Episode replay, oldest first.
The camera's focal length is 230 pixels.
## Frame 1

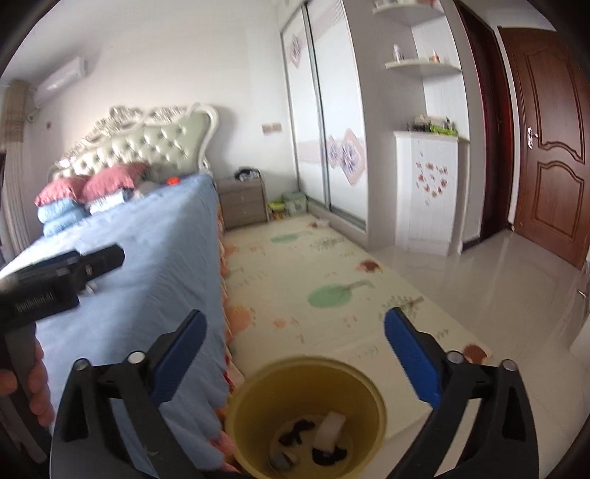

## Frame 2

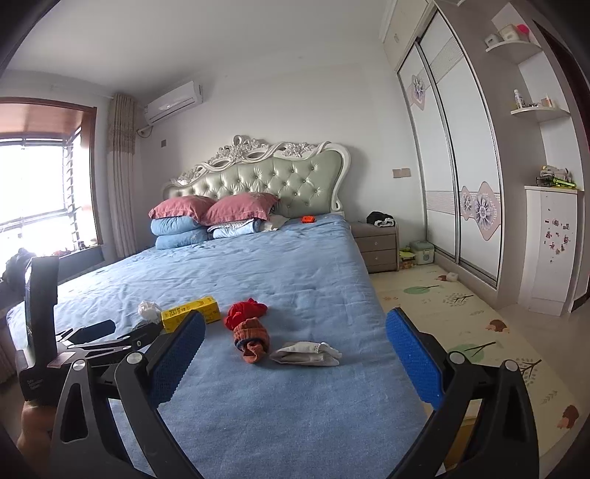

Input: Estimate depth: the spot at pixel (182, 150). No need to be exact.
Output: Approx. 228 centimetres
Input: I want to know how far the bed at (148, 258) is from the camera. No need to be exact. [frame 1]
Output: Approx. 35 centimetres
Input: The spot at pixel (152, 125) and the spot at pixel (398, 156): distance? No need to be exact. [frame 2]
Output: Approx. 301 centimetres
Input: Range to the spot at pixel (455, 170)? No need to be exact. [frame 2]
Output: Approx. 132 centimetres
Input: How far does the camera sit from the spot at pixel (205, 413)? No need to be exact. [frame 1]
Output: Approx. 22 centimetres
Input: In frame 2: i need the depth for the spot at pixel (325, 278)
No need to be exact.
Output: Approx. 60 centimetres
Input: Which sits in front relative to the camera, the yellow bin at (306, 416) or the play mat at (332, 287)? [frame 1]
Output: The yellow bin
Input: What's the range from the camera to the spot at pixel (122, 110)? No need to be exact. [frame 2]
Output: Approx. 179 centimetres
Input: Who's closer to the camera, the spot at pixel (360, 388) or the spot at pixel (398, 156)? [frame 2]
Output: The spot at pixel (360, 388)
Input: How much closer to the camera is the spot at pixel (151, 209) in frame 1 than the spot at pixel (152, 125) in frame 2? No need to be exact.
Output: 147 centimetres
